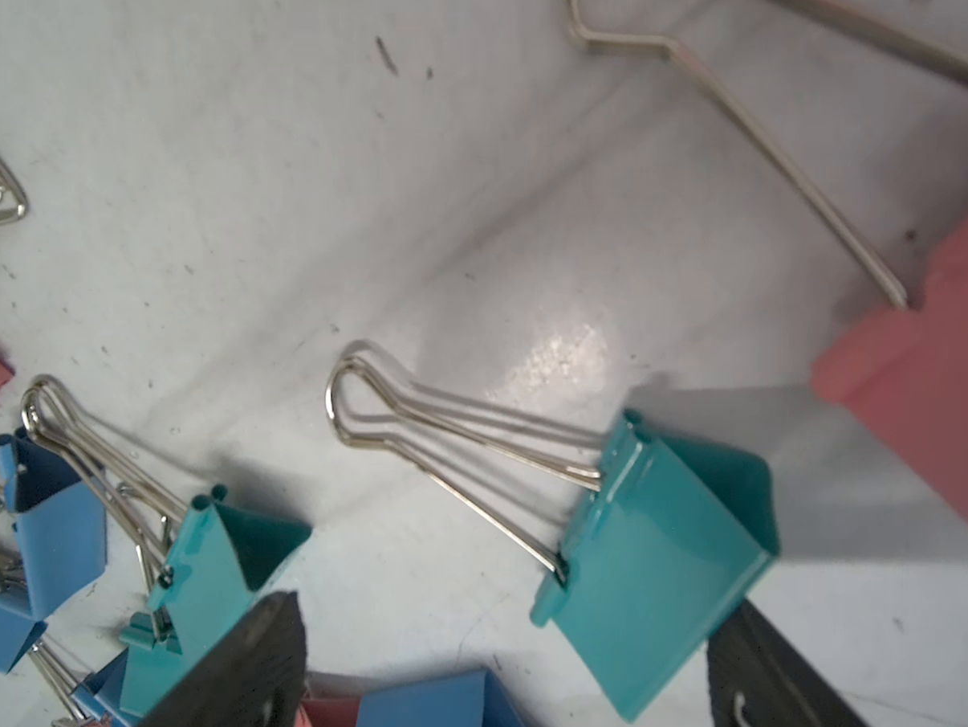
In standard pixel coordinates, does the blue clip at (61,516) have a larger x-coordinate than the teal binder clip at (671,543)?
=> no
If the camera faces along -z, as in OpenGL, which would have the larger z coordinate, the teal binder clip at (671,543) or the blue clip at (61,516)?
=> the teal binder clip
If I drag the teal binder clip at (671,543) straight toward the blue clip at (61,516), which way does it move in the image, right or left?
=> left
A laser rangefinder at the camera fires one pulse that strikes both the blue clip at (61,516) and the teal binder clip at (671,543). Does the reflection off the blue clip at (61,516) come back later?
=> yes
